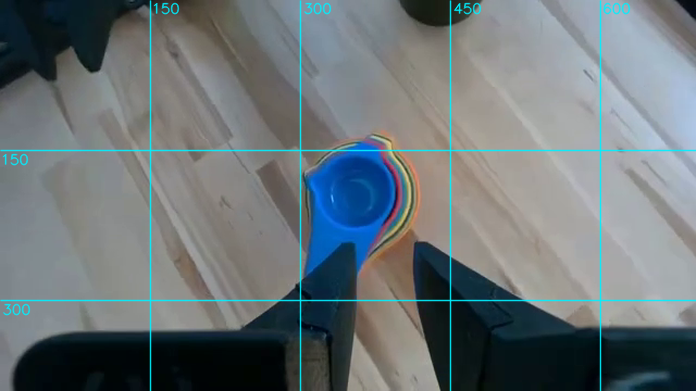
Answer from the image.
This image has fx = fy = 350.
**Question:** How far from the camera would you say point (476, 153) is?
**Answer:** 31.0 cm.

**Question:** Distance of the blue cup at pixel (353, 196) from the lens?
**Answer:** 25.0 cm.

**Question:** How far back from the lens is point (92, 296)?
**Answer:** 31.2 cm.

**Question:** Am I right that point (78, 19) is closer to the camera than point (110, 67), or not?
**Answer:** Yes.

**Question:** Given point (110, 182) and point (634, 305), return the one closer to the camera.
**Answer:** Point (634, 305).

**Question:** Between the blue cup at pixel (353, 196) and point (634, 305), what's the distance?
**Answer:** 24.4 cm.

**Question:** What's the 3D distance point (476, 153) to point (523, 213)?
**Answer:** 6.4 cm.

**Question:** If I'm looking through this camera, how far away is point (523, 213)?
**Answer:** 29.9 cm.

